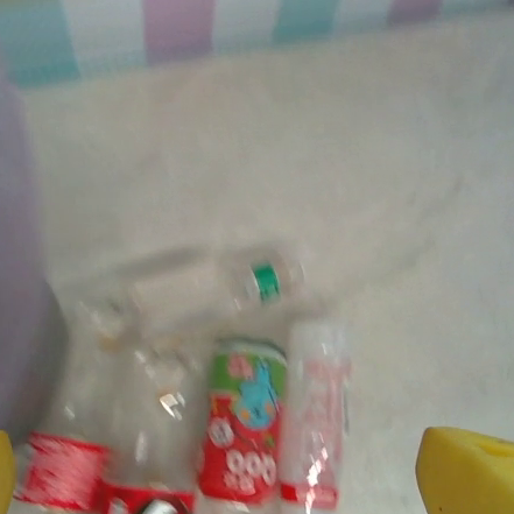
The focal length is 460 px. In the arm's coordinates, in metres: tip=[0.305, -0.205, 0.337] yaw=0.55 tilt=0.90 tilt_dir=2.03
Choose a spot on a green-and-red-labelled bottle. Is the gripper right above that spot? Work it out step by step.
Green-and-red-labelled bottle: at (247, 427)
Where the gripper would land: (174, 486)
Gap right in the picture ≈ 0.054 m
Gap up in the picture ≈ 0.040 m
Picture right, in the arm's axes = (cos(yaw), sin(yaw)) = (cos(0.55), sin(0.55)) = (0.853, 0.523)
Picture up, in the arm's axes = (-sin(yaw), cos(yaw)) = (-0.523, 0.853)
Move = gap right × picture right + gap up × picture up = 0.054 × (0.853, 0.523) + 0.040 × (-0.523, 0.853) = (0.025, 0.062) m
Goal = tip + move = (0.305, -0.205) + (0.025, 0.062) = (0.330, -0.143) m
Length of the move = √(0.025² + 0.062²) = 0.067 m
Lined up (within 0.02 m)? 0.067 ≥ 0.02, so no
